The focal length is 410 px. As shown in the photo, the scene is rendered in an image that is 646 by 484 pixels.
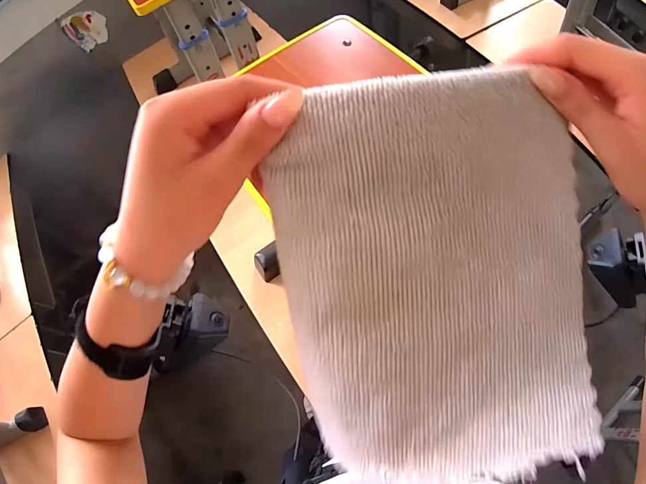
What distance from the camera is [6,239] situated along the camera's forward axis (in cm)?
93.4

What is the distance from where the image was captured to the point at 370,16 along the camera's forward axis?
1490mm

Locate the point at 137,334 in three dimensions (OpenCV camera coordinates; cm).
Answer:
(-11.2, 5.8, 22.6)

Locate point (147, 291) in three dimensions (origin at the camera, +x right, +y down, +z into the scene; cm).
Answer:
(-8.7, 2.6, 18.8)

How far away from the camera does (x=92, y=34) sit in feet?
3.150

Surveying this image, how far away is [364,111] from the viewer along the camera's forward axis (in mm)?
156

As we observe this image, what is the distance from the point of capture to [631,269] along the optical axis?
8.96 inches

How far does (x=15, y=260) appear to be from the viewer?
889 millimetres

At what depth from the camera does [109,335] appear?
214 mm

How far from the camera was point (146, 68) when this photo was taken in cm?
101.3

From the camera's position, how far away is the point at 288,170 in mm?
169
